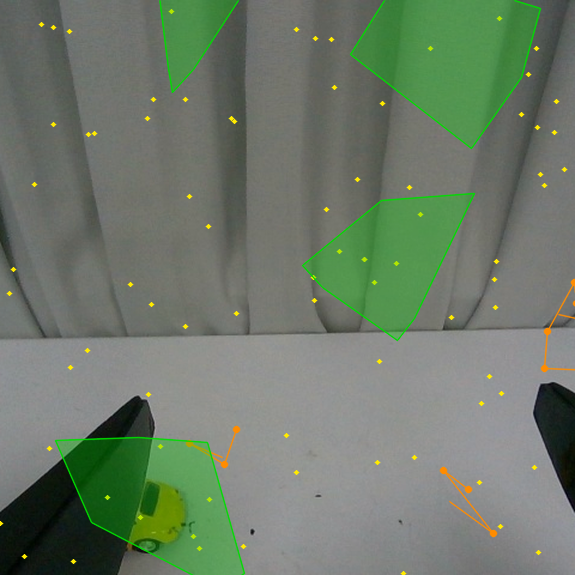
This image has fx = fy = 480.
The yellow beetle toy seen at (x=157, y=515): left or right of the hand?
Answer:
left
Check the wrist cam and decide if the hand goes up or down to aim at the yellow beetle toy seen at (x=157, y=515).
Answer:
down
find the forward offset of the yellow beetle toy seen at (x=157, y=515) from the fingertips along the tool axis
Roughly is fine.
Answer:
129 mm
